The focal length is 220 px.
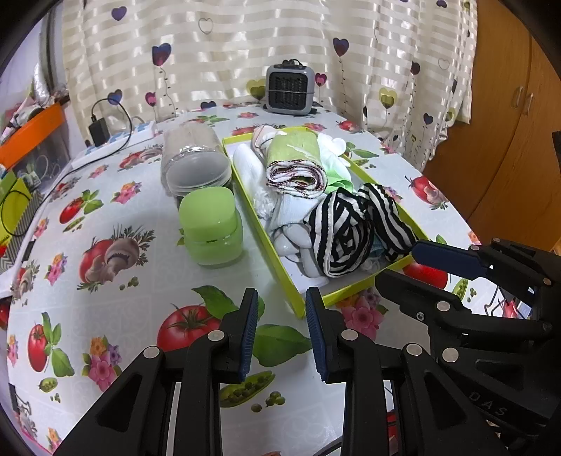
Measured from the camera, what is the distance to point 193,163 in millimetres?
210

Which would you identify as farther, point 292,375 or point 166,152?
point 166,152

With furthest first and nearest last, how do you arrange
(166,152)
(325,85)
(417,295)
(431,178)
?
(431,178), (325,85), (166,152), (417,295)

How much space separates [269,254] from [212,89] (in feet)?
1.822

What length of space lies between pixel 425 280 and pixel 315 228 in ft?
0.466

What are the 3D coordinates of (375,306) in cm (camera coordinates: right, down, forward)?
(8.7, 6.2, 17.6)

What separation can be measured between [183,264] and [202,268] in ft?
0.073

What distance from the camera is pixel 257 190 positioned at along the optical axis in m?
0.204

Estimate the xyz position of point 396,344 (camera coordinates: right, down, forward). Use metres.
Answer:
(0.101, 0.092, 0.152)

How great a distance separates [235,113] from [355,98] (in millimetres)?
362

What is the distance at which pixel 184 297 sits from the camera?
0.582 feet

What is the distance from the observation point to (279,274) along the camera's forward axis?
0.561ft

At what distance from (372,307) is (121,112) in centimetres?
72.2

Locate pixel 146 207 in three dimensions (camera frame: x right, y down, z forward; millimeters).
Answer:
(-182, -42, 252)

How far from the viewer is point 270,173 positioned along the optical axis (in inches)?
7.00

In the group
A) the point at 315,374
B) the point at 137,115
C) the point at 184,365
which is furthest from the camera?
the point at 137,115

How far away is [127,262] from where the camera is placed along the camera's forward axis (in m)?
0.197

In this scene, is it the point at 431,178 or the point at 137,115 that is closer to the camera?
the point at 137,115

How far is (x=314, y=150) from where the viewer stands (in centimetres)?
22.3

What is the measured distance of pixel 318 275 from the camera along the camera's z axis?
180 millimetres

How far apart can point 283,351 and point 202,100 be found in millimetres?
641

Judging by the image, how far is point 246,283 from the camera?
19.0cm

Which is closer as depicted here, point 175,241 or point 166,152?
point 175,241
